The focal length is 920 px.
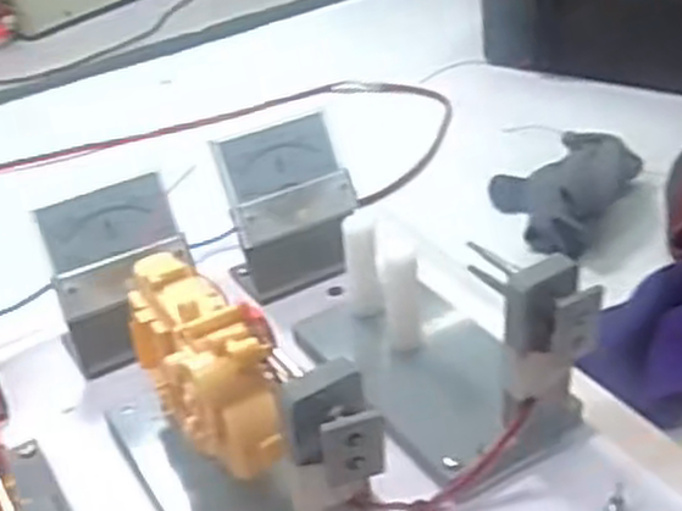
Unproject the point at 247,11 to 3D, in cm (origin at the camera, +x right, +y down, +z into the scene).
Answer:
(-10.6, -27.4, 103.2)

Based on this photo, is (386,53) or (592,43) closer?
(592,43)

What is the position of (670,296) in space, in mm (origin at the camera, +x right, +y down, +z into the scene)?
(173, 22, 487)

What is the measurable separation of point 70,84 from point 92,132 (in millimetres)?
95

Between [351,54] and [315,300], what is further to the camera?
[351,54]

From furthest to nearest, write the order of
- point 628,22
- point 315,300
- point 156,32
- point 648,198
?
point 156,32, point 628,22, point 648,198, point 315,300

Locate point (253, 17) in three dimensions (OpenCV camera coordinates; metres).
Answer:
(-0.098, -0.264, 1.021)

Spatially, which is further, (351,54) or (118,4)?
(118,4)

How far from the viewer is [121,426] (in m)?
0.39

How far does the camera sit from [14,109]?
847mm

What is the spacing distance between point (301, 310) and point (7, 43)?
0.66 metres

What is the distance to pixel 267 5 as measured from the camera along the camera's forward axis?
3.419 feet

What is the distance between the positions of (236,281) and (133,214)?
7.6 centimetres

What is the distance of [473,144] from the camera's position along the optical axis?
71.4 centimetres

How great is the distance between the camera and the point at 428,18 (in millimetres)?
885

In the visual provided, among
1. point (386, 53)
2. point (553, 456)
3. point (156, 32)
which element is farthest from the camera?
point (156, 32)

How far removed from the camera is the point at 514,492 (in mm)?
354

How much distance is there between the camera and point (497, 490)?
1.164 feet

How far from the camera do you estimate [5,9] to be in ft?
3.22

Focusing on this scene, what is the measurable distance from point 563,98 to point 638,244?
20.5cm

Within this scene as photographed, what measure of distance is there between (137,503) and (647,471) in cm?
19.9

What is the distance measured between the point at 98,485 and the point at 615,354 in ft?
0.87

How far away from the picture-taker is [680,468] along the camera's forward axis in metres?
0.36
